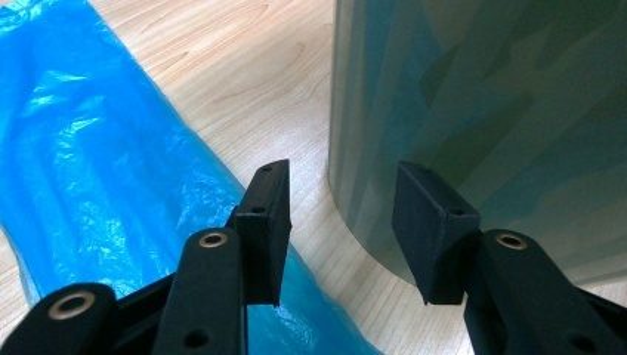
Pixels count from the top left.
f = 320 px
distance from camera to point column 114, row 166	193 millimeters
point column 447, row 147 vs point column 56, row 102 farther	point column 56, row 102
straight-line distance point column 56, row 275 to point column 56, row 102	124 millimeters
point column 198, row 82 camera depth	240 millimeters
